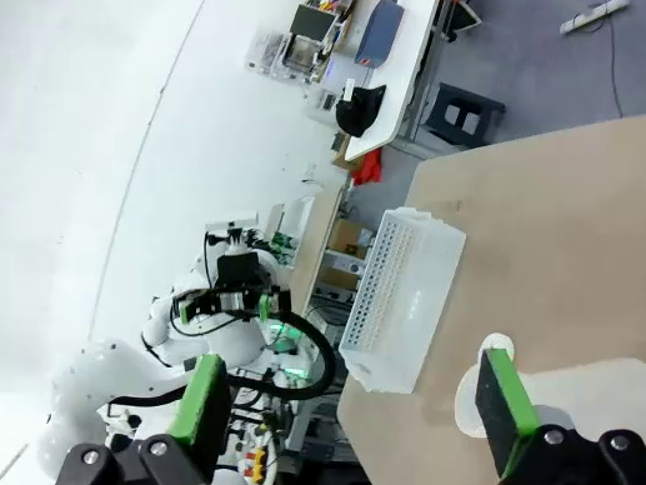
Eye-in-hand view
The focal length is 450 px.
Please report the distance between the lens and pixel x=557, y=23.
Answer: 82.9 inches.
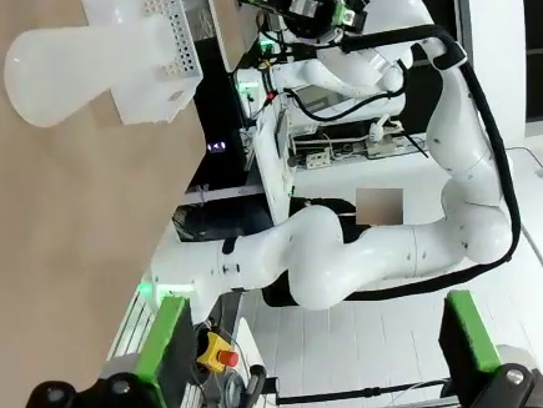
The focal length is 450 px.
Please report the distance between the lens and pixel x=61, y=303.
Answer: 17.0 inches.
